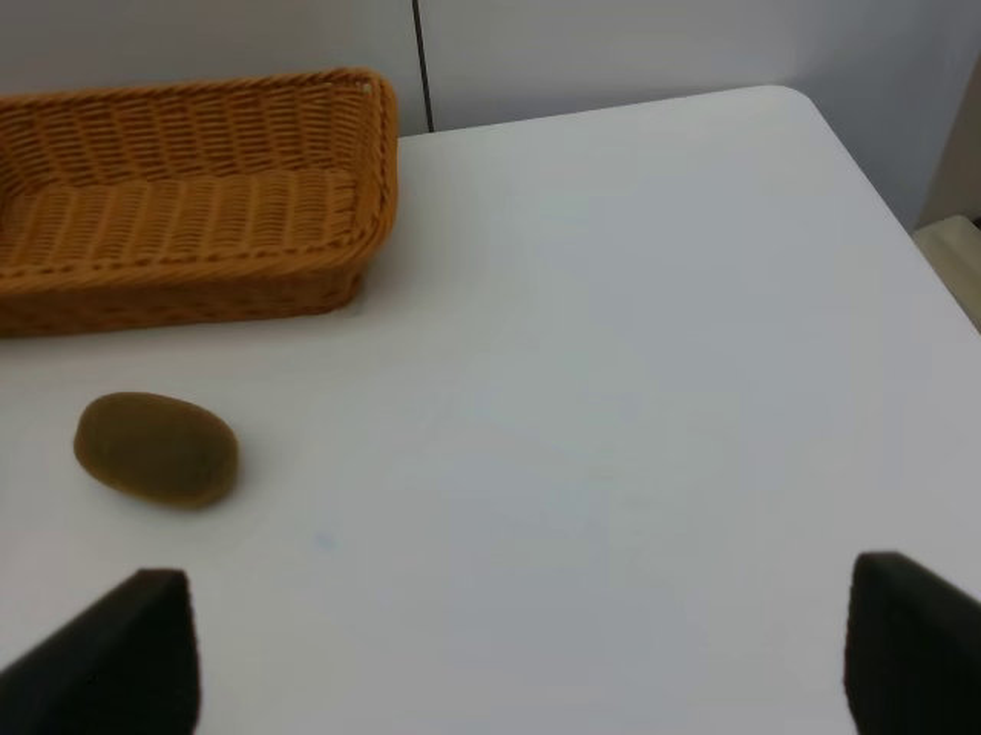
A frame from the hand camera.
**What is the longest measurement of the kiwi in cm? Leave out the unit.**
7.6

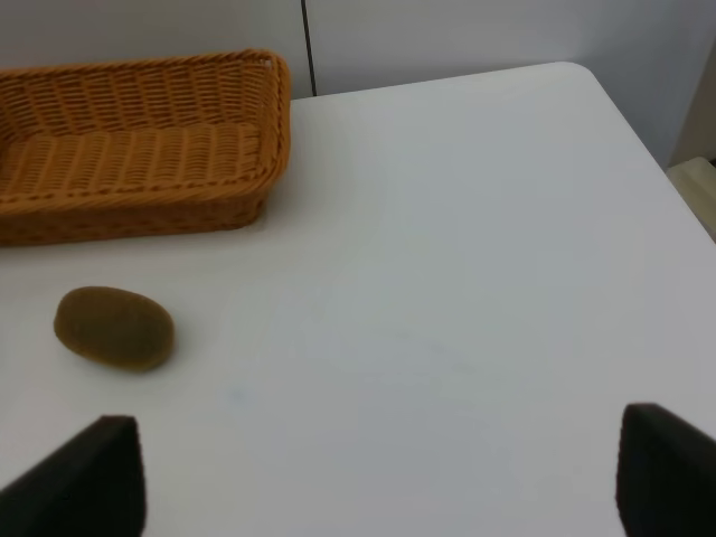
**What is the longest measurement of the brown kiwi in cm? Leave out the unit.**
7.6

